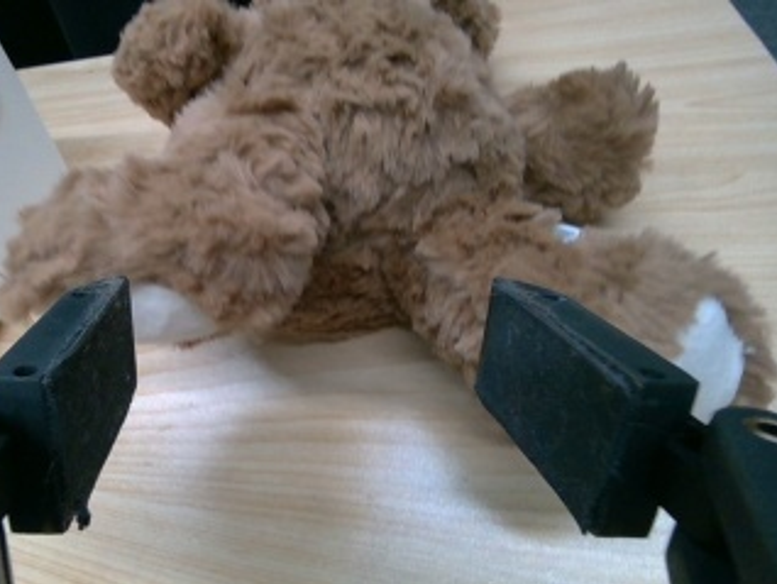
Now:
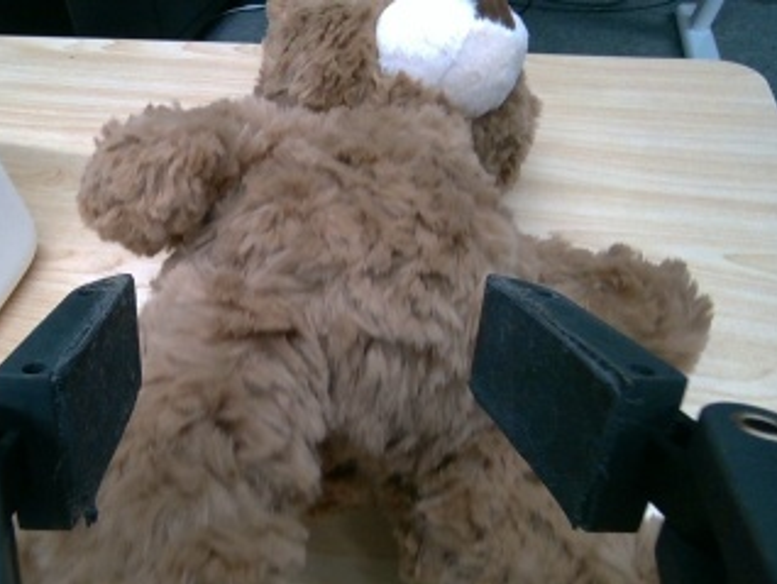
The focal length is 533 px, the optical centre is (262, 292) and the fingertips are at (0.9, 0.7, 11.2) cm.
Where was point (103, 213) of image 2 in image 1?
[134, 70]
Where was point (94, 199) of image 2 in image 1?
[125, 63]
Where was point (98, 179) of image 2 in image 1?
[128, 45]
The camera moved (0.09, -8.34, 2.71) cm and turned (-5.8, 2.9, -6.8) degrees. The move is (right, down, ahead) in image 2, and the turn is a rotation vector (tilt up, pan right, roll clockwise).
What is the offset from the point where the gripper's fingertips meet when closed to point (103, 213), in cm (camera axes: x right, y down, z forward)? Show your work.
Match in image 1: (134, 70)
Lens distortion: small
Corrected for the turn = (134, 70) rotated by (5.8, -2.9, 6.8) degrees = (130, -16)
Disparity in y = -16 - 213 = -229 px
Pixels from centre = -16 - 292 = -308 px
Depth = (focal length * move down - pixels from centre * move ahead) / disparity = (533 * (-8.34) - (-308) * 2.71) / (-229) = (-4445.22 - (-834.68)) / (-229) = -3610.54 / (-229) = 15.8 cm
Right of the camera = (x - centre x) * depth / focal length = (103 - 262) * 15.8 / 533 = -4.7 cm
Down from the camera = (y - centre y) * depth / focal length = (213 - 292) * 15.8 / 533 = -2.3 cm
From the fingertips = (right, down, depth) - fingertips = (-4.7, -2.3, 15.8) - (0.9, 0.7, 11.2) = (-5.6, -3.0, 4.6) cm
Would the fingertips close on that exact spot? no
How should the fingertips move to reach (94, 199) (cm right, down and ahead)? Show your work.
Match in image 1: (125, 63)
Lens distortion: small
Corrected for the turn = (125, 63) rotated by (5.8, -2.9, 6.8) degrees = (121, -25)
Disparity in y = -25 - 199 = -224 px
Pixels from centre = -25 - 292 = -317 px
Depth = (focal length * move down - pixels from centre * move ahead) / disparity = (533 * (-8.34) - (-317) * 2.71) / (-224) = (-4445.22 - (-859.07)) / (-224) = -3586.15 / (-224) = 16.0 cm
Right of the camera = (x - centre x) * depth / focal length = (94 - 262) * 16.0 / 533 = -5.0 cm
Down from the camera = (y - centre y) * depth / focal length = (199 - 292) * 16.0 / 533 = -2.8 cm
From the fingertips = (right, down, depth) - fingertips = (-5.0, -2.8, 16.0) - (0.9, 0.7, 11.2) = (-5.9, -3.5, 4.8) cm
Would the fingertips close on that exact spot? no
